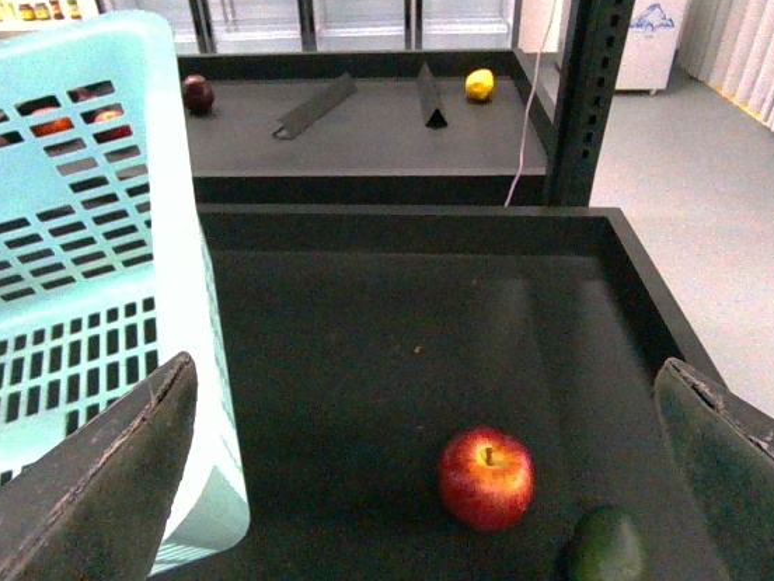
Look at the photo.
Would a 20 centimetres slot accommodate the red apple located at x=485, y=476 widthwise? Yes
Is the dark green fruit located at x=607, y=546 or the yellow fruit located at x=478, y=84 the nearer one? The dark green fruit
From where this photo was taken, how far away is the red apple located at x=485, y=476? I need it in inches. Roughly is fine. 18 inches
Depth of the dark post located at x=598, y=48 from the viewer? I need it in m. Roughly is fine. 0.69 metres
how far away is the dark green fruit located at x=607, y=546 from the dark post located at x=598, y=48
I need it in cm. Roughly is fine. 55 centimetres
